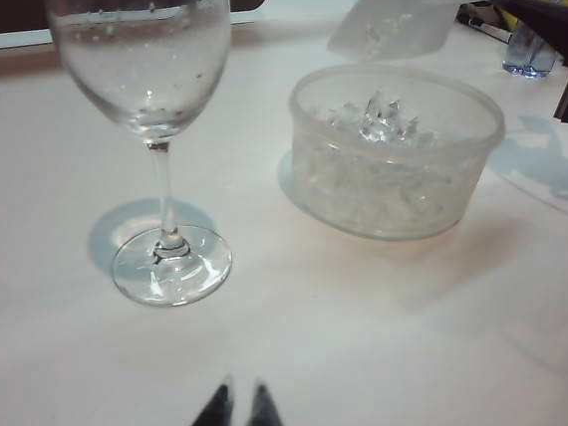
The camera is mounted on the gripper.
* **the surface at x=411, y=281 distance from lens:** 29 centimeters
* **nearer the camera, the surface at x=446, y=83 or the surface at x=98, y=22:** The surface at x=98, y=22
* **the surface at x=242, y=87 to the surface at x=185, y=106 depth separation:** 32 centimeters
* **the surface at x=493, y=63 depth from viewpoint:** 65 centimeters
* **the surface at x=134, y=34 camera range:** 18 centimeters
